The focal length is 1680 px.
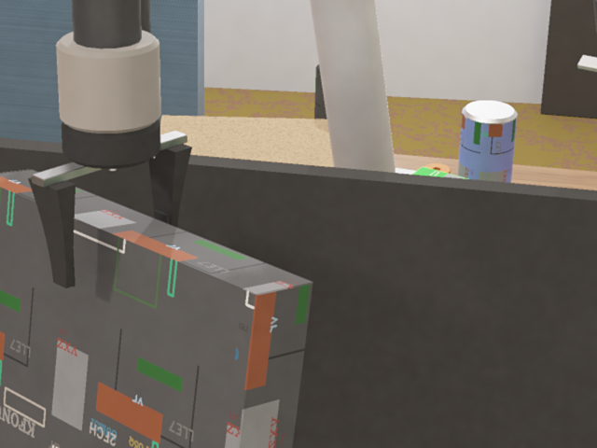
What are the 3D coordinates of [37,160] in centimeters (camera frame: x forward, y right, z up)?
(143.5, -22.3, 5.5)

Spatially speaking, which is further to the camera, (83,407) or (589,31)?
(589,31)

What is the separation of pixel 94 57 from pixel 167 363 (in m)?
0.21

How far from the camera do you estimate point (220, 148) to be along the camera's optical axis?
1.99m

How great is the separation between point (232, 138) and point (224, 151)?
4.1cm

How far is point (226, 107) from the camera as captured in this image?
4499 millimetres

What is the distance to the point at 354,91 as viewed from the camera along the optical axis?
155.0 centimetres

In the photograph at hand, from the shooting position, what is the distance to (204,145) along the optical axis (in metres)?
2.00

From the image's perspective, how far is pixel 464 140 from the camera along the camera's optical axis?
2028 mm

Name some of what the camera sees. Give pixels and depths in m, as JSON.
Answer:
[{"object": "can", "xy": [487, 141], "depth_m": 2.007}]

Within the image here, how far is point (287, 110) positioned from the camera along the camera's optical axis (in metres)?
4.49

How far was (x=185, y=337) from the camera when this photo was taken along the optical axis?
1.10 metres

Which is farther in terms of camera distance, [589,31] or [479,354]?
[589,31]

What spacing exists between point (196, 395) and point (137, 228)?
0.434 feet

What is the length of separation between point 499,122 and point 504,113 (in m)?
0.02

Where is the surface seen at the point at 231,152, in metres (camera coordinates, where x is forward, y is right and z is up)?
(1.982, -0.079, 0.084)

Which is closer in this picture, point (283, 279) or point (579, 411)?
point (283, 279)

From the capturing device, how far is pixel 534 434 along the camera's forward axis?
1476 mm
